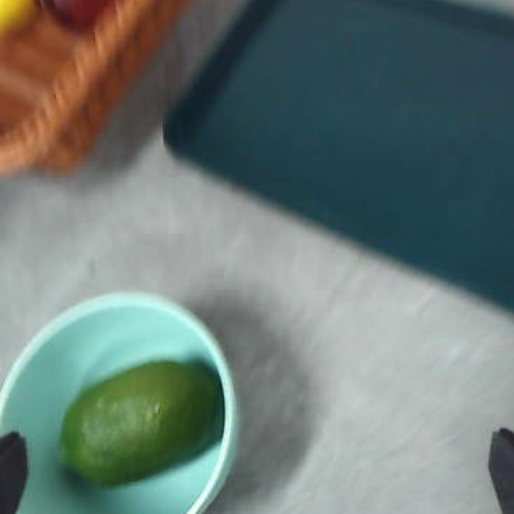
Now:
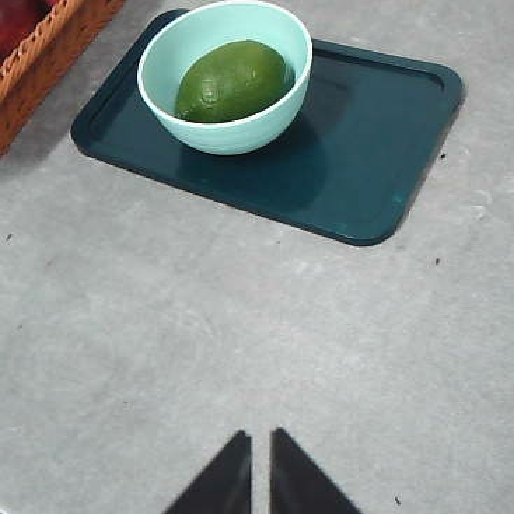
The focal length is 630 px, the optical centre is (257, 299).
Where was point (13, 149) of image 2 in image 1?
[97, 152]
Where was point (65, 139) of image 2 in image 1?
[156, 141]
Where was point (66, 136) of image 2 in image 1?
[158, 138]
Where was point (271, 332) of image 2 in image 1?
[406, 444]
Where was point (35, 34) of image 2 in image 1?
[117, 8]
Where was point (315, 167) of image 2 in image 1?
[480, 202]
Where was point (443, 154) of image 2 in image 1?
out of view
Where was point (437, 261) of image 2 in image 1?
out of view
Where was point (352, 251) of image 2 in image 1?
out of view
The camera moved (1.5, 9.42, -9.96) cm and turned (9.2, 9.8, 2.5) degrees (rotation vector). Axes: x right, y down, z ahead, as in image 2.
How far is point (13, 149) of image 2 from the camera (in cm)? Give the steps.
Match in image 1: (97, 152)
Lens distortion: small
With the camera's turn undone = (97, 152) rotated by (-9.2, -9.8, -2.5) degrees = (-23, 260)
Parallax in y = 260 - 149 = 111 px
Pixels from centre = 260 - 299 = -39 px
Depth = (focal length * move down - pixels from centre * move ahead) / parallax = (630 * 9.42 - (-39) * (-9.96)) / 111 = (5934.6 - 388.44) / 111 = 5546.16 / 111 = 50.0 cm
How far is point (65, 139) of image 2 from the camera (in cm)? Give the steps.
Match in image 1: (156, 141)
Lens distortion: small
With the camera's turn undone = (156, 141) rotated by (-9.2, -9.8, -2.5) degrees = (41, 248)
Parallax in y = 248 - 139 = 109 px
Pixels from centre = 248 - 299 = -51 px
Depth = (focal length * move down - pixels from centre * move ahead) / parallax = (630 * 9.42 - (-51) * (-9.96)) / 109 = (5934.6 - 507.96) / 109 = 5426.64 / 109 = 49.8 cm
